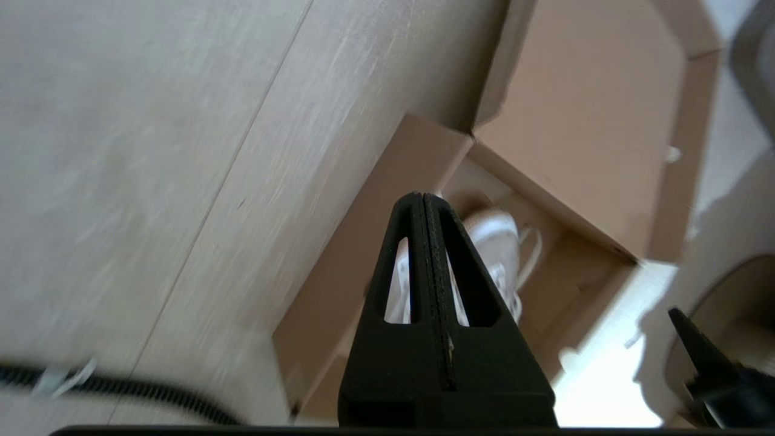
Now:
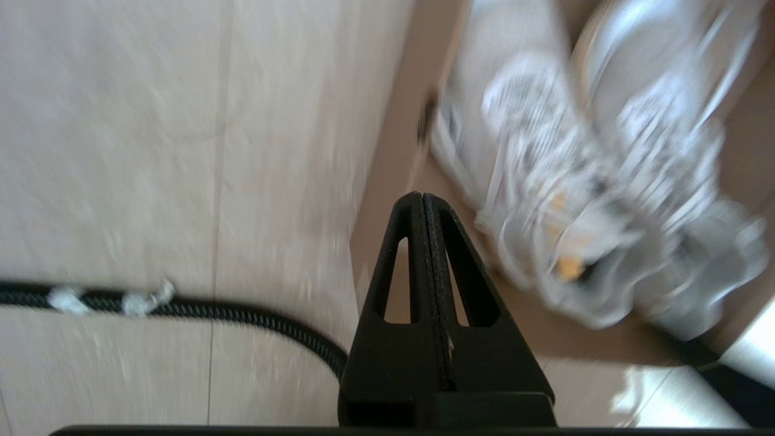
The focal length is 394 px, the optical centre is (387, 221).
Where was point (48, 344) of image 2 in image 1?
out of view
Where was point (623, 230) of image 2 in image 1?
hidden
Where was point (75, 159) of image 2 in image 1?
[42, 244]
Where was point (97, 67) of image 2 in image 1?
[103, 179]
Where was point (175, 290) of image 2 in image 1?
[96, 368]
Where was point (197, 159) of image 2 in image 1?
[164, 260]
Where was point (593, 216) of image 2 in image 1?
hidden
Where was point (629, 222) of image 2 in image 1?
hidden
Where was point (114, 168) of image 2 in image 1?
[80, 256]
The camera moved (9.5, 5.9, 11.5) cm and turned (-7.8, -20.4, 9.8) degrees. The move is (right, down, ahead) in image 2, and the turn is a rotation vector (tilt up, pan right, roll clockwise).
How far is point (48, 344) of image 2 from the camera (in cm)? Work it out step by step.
Match in image 1: out of view, so can't triangulate
Estimated depth: about 40.7 cm
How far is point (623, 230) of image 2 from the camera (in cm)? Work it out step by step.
Match in image 1: hidden, so can't triangulate
Estimated depth: about 29.0 cm
